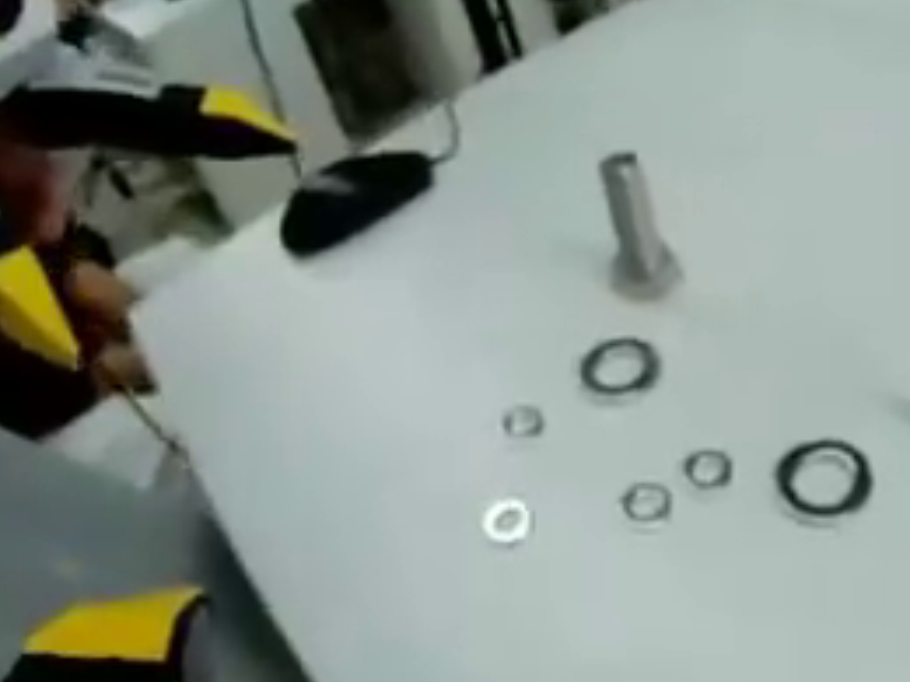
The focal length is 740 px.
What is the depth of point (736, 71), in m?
0.515
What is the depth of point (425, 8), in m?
2.174
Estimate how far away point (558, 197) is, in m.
0.442
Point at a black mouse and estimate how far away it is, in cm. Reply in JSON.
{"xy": [341, 201], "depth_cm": 46.7}
